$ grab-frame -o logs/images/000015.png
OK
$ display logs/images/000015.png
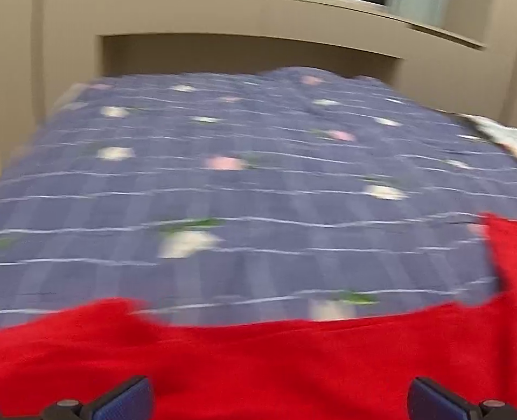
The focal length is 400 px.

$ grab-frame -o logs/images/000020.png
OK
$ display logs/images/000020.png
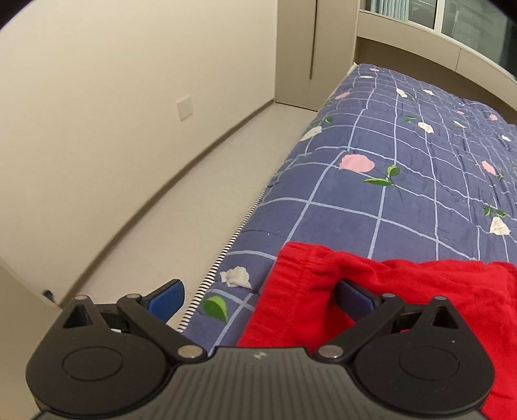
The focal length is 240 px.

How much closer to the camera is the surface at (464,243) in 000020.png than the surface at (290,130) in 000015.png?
547 millimetres
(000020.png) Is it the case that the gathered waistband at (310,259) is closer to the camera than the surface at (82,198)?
Yes
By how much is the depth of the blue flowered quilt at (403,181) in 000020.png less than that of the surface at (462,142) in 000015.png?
567 millimetres
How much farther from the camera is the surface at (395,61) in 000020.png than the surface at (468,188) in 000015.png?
641 millimetres
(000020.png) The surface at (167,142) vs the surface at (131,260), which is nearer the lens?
The surface at (131,260)
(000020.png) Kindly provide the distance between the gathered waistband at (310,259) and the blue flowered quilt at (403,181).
187 millimetres
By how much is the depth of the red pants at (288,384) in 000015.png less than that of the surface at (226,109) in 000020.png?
973 millimetres
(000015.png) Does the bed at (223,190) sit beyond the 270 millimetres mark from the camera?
Yes
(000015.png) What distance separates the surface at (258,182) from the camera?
500 millimetres
